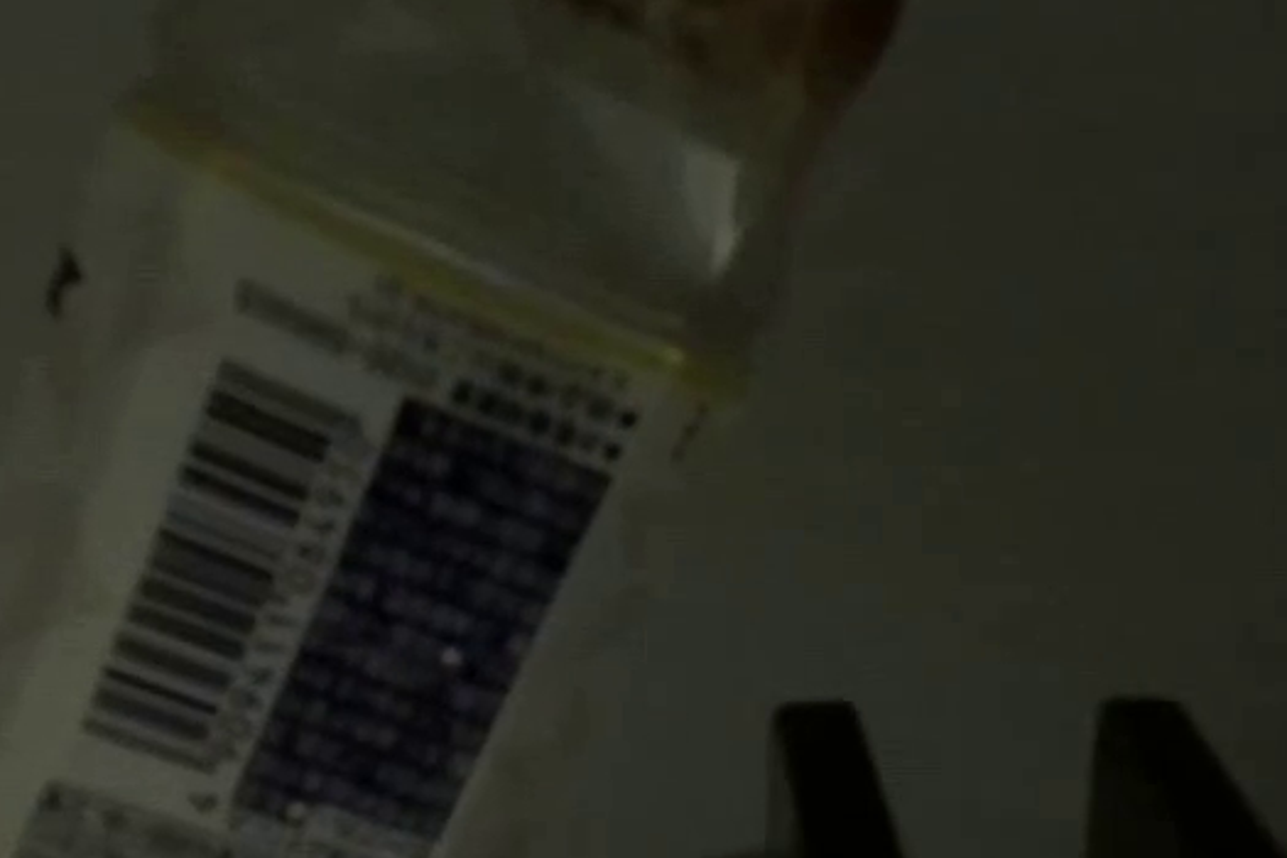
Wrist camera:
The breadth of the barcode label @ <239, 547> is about 12 mm.
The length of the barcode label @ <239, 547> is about 35 mm.
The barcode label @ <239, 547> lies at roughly 152 mm from the camera.
